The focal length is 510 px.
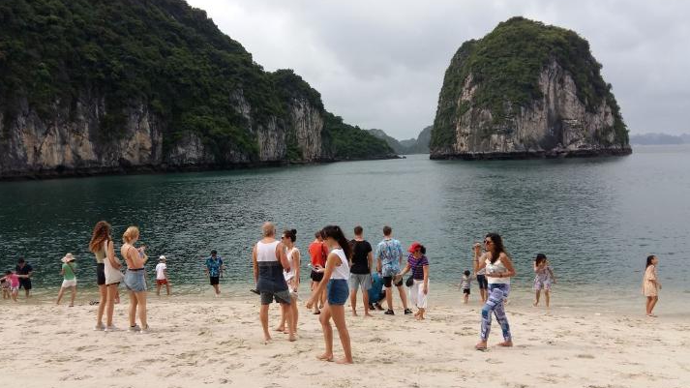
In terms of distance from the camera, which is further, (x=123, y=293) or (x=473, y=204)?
(x=473, y=204)

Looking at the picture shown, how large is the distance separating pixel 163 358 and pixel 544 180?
70.5 metres

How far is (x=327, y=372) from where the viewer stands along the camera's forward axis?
23.2ft

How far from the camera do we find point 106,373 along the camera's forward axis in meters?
7.15

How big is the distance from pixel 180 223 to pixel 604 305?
2919cm

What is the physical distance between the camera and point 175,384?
21.7ft

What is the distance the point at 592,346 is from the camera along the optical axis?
9050 mm

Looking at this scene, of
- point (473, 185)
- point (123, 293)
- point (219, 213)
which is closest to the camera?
point (123, 293)

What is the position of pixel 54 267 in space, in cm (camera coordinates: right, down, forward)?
(-1327, 336, 2291)

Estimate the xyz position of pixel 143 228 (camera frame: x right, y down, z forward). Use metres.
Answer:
(-13.81, 2.39, 34.51)

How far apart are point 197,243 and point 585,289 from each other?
20262 millimetres

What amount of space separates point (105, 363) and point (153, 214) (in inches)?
1419

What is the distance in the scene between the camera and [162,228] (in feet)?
113

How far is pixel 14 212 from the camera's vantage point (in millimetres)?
41943

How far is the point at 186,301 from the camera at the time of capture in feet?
54.9

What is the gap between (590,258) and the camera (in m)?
23.5

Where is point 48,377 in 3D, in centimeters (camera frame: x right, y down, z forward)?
(-413, 256, 697)

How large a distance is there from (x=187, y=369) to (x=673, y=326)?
11267mm

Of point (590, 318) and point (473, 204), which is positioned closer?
point (590, 318)

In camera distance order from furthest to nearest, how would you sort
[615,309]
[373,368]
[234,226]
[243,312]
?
1. [234,226]
2. [615,309]
3. [243,312]
4. [373,368]

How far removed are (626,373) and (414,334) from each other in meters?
3.57

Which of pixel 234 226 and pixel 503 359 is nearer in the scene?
pixel 503 359

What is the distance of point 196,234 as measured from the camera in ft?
105
